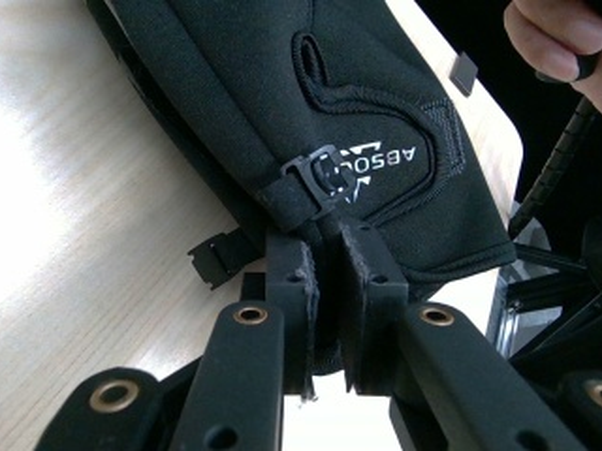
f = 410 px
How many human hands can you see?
You can see one human hand.
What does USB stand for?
Universal Serial Bus
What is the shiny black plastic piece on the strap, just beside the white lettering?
a buckle
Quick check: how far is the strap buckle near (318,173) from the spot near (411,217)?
54 millimetres
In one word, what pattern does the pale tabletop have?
Woodgrain
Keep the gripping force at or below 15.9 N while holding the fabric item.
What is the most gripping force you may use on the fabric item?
15.9 N
